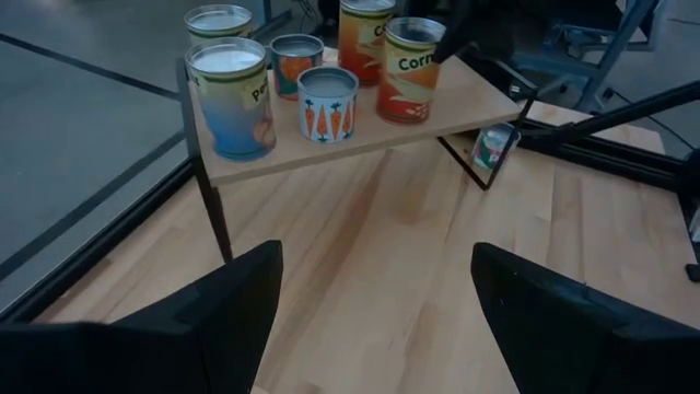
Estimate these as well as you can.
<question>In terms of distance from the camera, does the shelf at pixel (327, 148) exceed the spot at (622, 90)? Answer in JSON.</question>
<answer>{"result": false}</answer>
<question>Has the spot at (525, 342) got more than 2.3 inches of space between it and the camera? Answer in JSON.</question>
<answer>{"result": true}</answer>
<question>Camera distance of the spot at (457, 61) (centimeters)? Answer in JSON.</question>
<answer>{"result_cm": 54}</answer>
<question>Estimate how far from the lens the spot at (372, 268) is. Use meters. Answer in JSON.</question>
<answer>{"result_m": 0.46}</answer>
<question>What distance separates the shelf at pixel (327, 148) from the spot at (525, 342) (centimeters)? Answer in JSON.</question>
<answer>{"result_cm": 33}</answer>
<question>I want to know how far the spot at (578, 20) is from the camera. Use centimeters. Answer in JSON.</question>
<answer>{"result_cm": 212}</answer>
